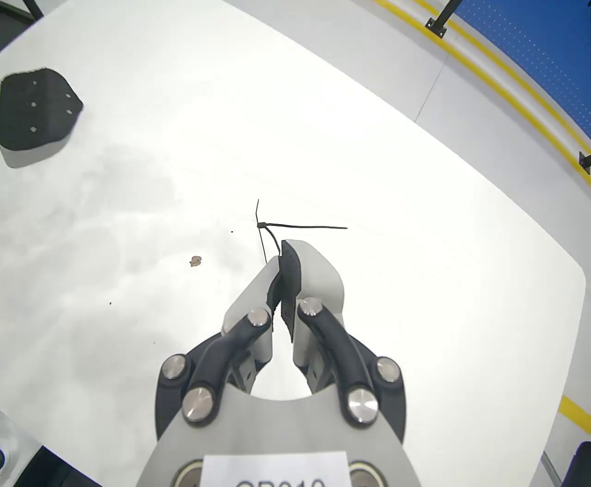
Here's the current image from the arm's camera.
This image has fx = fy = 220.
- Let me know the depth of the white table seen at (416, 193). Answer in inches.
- It's about 12.5 in away.
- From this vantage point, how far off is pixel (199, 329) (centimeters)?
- Roughly 24.0 cm from the viewpoint.
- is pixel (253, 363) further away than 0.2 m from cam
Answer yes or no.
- no
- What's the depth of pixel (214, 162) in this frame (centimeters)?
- Somewhere near 27.8 cm.
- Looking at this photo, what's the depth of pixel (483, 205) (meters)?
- 0.333 m, roughly.
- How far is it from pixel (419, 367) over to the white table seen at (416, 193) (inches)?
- I'd say 9.1 in.
